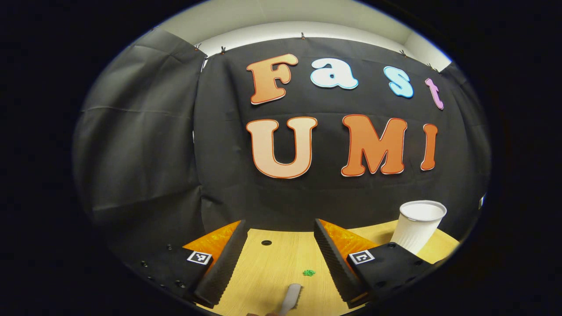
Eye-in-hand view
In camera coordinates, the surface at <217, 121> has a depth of 70.5 cm.
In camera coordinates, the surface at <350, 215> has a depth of 63.0 cm.
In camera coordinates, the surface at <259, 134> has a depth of 69.6 cm.
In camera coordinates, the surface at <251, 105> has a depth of 70.7 cm.
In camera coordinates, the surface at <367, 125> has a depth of 59.5 cm.
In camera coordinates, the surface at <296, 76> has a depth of 66.0 cm.
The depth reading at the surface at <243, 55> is 71.3 cm.
